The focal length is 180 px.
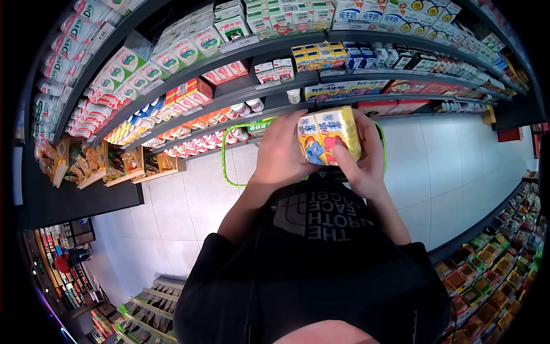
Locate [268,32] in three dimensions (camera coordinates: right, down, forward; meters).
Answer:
(-0.035, -0.349, 0.323)

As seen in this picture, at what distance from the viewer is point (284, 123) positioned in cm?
28.0

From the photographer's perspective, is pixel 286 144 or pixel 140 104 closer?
pixel 286 144

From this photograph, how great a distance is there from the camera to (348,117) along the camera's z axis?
0.746ft

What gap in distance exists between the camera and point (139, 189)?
4.772 ft

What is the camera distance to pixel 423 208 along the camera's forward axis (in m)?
1.23

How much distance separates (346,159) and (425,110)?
5.080 feet

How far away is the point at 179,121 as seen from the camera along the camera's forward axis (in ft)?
2.30

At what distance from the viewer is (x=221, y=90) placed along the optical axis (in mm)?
659

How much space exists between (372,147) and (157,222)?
6.607 feet

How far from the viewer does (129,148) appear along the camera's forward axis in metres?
0.76

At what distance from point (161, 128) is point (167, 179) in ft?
3.18

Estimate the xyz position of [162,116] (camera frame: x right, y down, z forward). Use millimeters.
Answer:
(-557, -273, 639)

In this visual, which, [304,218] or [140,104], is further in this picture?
[140,104]

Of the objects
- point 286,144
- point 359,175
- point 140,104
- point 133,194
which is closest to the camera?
point 359,175

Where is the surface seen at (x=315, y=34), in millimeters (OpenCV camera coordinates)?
(85, -366, 345)

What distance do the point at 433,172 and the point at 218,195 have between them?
1959 millimetres

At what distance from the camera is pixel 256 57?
629 mm

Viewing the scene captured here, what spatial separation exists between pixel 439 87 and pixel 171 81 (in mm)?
1334

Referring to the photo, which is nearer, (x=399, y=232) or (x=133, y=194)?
(x=399, y=232)

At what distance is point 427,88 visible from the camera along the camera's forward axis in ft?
2.20

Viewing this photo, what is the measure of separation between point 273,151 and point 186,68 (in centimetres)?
39.1

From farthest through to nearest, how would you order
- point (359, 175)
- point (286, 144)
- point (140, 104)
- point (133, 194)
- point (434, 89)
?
1. point (133, 194)
2. point (434, 89)
3. point (140, 104)
4. point (286, 144)
5. point (359, 175)
